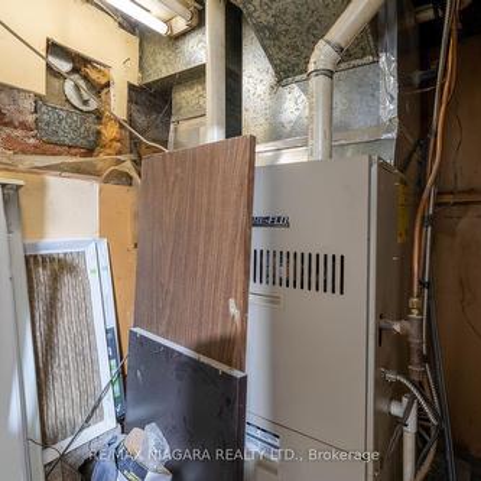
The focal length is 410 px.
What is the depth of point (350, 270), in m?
0.932
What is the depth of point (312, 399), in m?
0.977
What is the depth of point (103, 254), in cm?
145.9
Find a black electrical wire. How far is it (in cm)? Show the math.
Location: (88, 416)
Edge pixels: (46, 478), (127, 356)
Span in pixels = sqrt((127 - 46)**2 + (478 - 356)**2) = 146 px
Real span ~ 50.7 cm
Distance from the camera = focal length * real span / span in pixels = 410 * 50.7 / 146 = 142.4 cm
